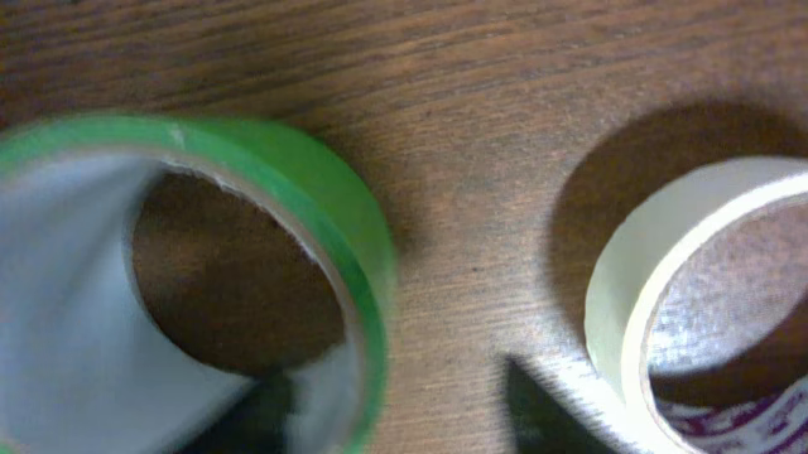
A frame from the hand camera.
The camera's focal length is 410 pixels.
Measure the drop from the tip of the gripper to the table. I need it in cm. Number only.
3.5

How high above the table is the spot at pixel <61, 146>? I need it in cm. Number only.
4.9

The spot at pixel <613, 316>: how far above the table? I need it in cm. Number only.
1.7

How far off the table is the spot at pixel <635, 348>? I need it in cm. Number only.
2.4

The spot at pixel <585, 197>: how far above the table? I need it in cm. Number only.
0.0

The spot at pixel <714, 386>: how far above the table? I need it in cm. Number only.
0.0

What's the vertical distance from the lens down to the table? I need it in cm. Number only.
11.9

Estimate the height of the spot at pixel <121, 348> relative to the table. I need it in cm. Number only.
1.6

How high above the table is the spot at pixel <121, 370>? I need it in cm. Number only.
2.0

